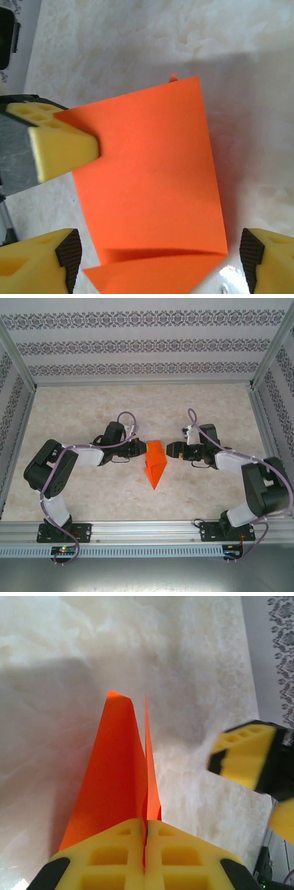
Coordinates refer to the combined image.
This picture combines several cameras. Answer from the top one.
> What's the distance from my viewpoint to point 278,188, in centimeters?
Close to 12.5 cm.
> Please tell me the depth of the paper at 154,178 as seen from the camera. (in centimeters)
That's 14.4 cm.
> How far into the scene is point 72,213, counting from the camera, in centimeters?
31.9 cm, roughly.
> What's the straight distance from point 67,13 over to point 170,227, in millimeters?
The distance is about 445 mm.
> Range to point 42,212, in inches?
Depth: 16.3 in.
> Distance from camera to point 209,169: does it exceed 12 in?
No
